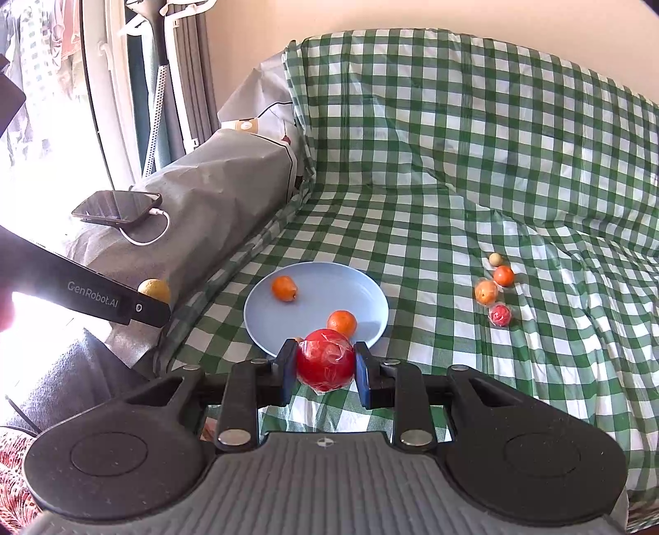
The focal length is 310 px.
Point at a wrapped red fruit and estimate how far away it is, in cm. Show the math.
Position in the image: (326, 364)
Opposite edges: (325, 328), (325, 392)
Size in pixels = 392 - 328 = 64 px
Real size ≈ 2.7 cm
Distance = focal length × real size / size in pixels = 310 × 2.7 / 64 = 13.1 cm
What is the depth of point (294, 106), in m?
0.649
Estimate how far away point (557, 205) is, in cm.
57.3
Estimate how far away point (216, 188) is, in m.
0.472
